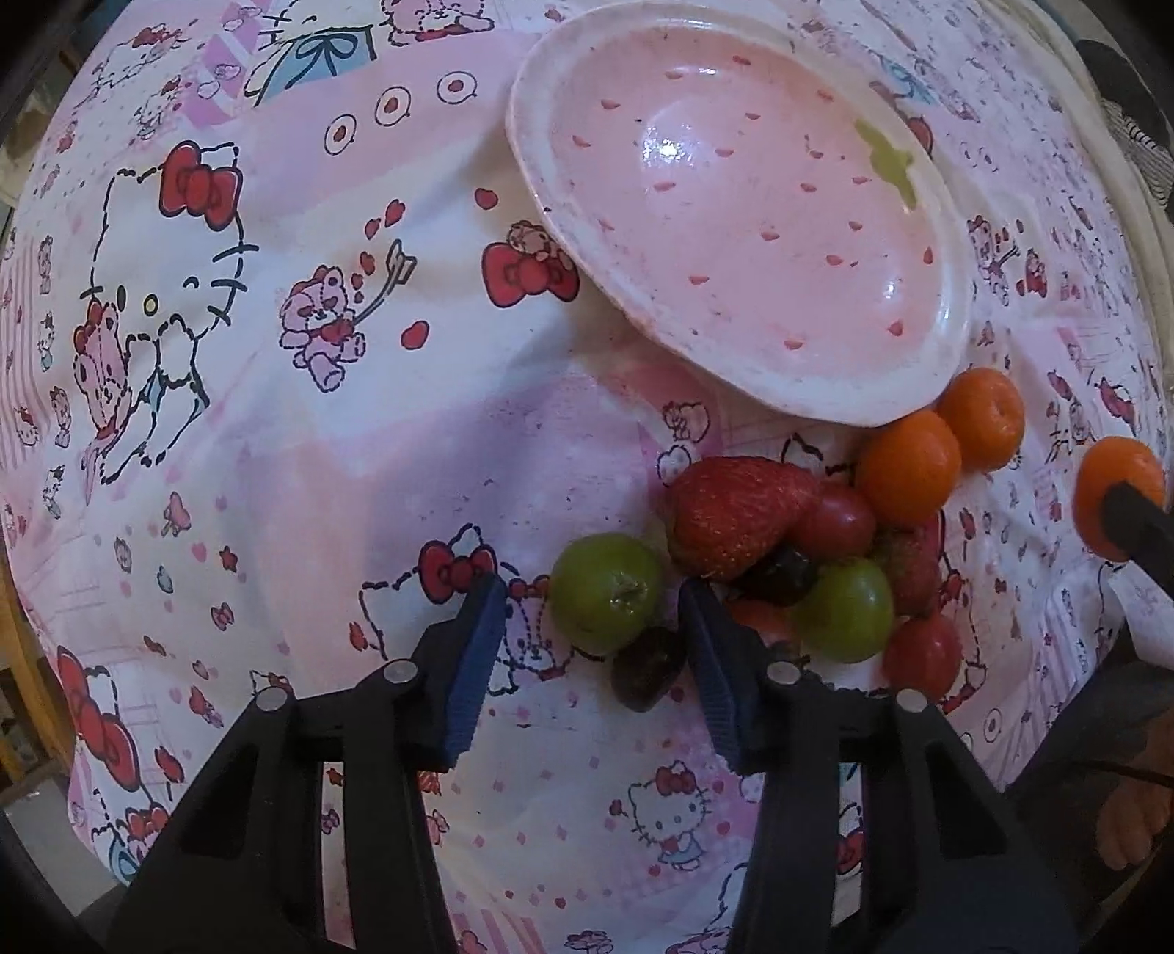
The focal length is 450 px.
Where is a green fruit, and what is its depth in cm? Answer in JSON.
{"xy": [607, 590], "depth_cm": 10.8}
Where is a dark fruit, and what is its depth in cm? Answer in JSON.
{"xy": [649, 665], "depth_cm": 11.1}
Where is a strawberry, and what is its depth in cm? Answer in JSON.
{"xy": [733, 511], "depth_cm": 11.0}
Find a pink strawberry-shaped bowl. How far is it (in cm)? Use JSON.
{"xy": [740, 220], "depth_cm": 14.2}
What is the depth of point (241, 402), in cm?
9.8
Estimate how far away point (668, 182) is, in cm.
13.7
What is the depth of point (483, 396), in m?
0.110
